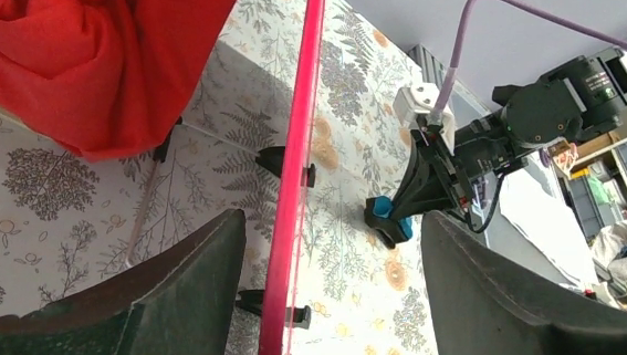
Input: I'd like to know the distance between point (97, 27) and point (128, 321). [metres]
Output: 0.294 metres
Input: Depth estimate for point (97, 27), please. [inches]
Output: 12.3 inches
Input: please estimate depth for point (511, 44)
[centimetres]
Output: 97.5 centimetres
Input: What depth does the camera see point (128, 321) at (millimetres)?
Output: 71 millimetres
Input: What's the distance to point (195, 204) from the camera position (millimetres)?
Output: 434 millimetres
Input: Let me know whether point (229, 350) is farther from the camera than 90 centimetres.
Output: No
